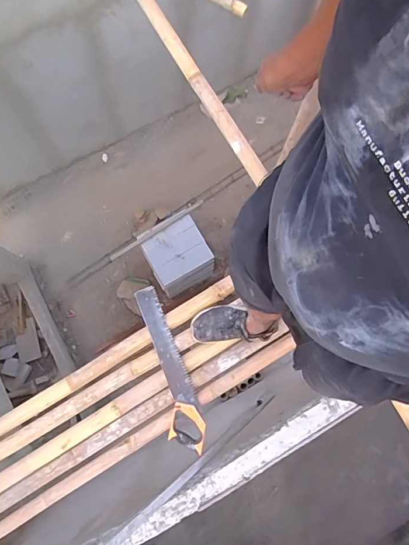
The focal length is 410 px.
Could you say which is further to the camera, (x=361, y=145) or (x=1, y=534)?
(x=1, y=534)

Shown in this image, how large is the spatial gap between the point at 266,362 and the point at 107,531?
0.80 m

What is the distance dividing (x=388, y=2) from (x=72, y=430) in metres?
1.41

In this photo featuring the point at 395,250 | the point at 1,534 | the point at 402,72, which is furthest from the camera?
the point at 1,534

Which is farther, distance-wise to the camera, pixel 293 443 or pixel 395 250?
pixel 293 443

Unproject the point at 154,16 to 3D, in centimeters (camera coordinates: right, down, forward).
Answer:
(-21.2, -106.9, 173.7)

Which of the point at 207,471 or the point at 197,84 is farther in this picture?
the point at 197,84

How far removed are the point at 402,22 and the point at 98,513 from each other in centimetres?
197.4

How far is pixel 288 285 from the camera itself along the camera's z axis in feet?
1.36

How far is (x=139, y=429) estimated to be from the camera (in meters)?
1.33

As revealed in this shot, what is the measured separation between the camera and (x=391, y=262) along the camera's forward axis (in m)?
0.29

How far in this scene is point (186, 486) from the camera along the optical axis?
139.9 centimetres

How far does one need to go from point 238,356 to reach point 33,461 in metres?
0.76

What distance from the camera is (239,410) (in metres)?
2.15

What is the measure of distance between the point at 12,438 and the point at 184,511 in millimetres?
627

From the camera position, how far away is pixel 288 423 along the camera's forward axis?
1.46 m

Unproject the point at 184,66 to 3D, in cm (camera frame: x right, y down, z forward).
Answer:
(-8.5, -83.1, 168.3)

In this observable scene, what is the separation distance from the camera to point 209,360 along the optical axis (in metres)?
1.39

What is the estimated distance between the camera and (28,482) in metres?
1.29

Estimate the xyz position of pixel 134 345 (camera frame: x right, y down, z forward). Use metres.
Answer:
(-0.240, 0.251, 1.388)

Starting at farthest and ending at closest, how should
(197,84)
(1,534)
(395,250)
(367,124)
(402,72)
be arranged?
(197,84) > (1,534) > (395,250) > (367,124) > (402,72)

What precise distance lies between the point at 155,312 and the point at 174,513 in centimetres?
68.2

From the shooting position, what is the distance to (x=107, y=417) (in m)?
1.35
